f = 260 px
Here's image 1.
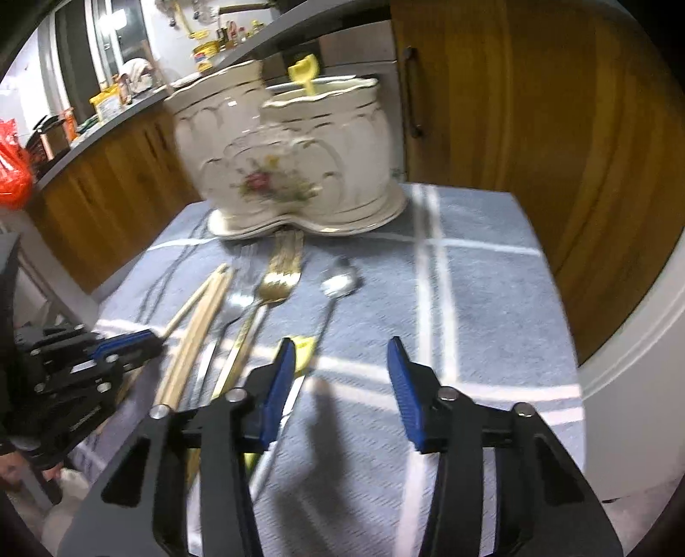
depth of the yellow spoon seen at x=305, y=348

151 mm

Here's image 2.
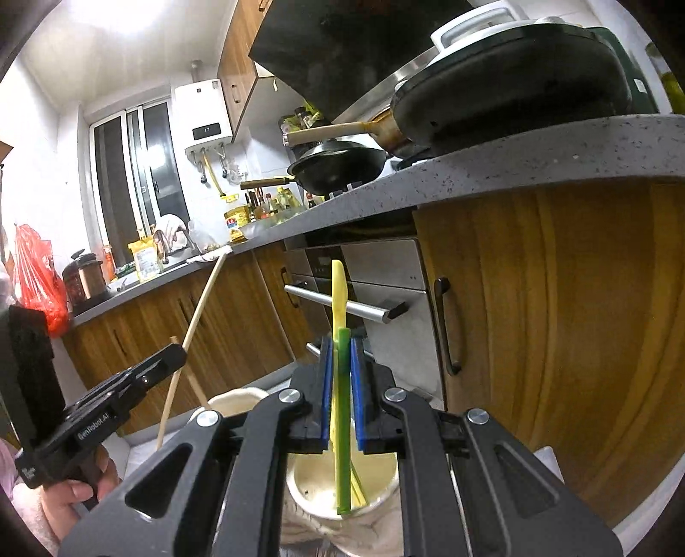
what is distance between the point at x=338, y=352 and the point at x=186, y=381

1352 mm

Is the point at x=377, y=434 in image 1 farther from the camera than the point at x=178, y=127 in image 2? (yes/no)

no

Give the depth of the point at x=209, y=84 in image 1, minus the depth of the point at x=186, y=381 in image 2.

-988 mm

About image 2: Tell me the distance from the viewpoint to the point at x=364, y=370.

96 mm

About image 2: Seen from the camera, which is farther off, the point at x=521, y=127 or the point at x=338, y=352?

the point at x=521, y=127

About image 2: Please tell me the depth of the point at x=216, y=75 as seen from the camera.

1411 mm

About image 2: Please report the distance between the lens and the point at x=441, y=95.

165 mm

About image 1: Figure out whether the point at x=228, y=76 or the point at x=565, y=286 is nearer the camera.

the point at x=228, y=76

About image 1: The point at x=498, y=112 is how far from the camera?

232 mm

